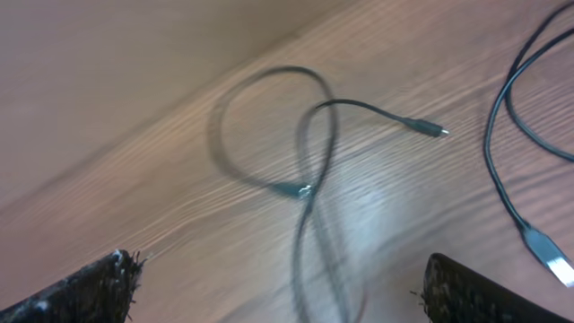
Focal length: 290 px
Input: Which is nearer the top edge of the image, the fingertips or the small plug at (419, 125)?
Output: the small plug at (419, 125)
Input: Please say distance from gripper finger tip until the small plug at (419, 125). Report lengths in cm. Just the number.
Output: 24.4
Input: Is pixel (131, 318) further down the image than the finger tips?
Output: yes
